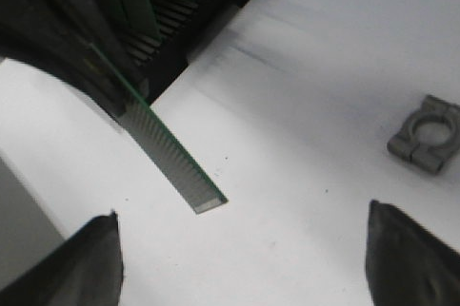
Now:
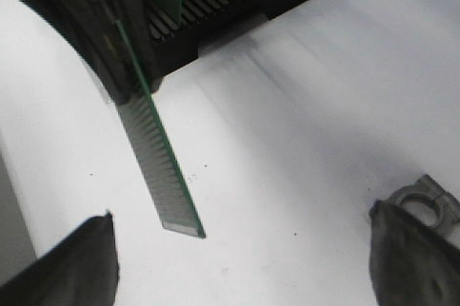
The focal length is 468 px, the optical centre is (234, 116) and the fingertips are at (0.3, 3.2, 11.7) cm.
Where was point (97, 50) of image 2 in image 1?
[82, 74]
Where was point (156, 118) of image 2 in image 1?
[157, 120]
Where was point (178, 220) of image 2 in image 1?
[203, 199]
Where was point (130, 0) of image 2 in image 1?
[95, 22]
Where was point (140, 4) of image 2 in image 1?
[105, 23]
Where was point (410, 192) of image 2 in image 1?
[419, 116]
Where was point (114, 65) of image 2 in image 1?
[100, 81]
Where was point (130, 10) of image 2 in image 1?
[97, 31]
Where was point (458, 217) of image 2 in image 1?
out of view
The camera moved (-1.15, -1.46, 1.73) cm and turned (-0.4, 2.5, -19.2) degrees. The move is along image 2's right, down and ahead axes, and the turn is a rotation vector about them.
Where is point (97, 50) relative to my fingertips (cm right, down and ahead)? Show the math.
Match in image 1: (82, 74)
Lens distortion: small
Corrected for the turn = (82, 74) rotated by (0.4, -2.5, 19.2) degrees = (83, 18)
Shift in y = 18 - 50 = -32 px
Pixels from centre = 18 - 116 = -98 px
Depth = (focal length * move down - pixels from centre * move ahead) / shift = (468 * (-1.46) - (-98) * 1.73) / (-32) = (-683.28 - (-169.54)) / (-32) = -513.74 / (-32) = 16.1 cm
Right of the camera = (x - centre x) * depth / focal length = (97 - 234) * 16.1 / 468 = -4.7 cm
Down from the camera = (y - centre y) * depth / focal length = (50 - 116) * 16.1 / 468 = -2.3 cm
From the fingertips = (right, down, depth) - fingertips = (-4.7, -2.3, 16.1) - (0.3, 3.2, 11.7) = (-5.0, -5.5, 4.4) cm
Between the fingers? no
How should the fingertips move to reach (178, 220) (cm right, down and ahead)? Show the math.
Match in image 1: (203, 199)
Lens distortion: small
Corrected for the turn = (203, 199) rotated by (0.4, -2.5, 19.2) degrees = (158, 178)
Shift in y = 178 - 220 = -42 px
Pixels from centre = 178 - 116 = 62 px
Depth = (focal length * move down - pixels from centre * move ahead) / shift = (468 * (-1.46) - 62 * 1.73) / (-42) = (-683.28 - 107.26) / (-42) = -790.54 / (-42) = 18.8 cm
Right of the camera = (x - centre x) * depth / focal length = (178 - 234) * 18.8 / 468 = -2.2 cm
Down from the camera = (y - centre y) * depth / focal length = (220 - 116) * 18.8 / 468 = 4.2 cm
From the fingertips = (right, down, depth) - fingertips = (-2.2, 4.2, 18.8) - (0.3, 3.2, 11.7) = (-2.5, 1.0, 7.1) cm
Between the fingers? no
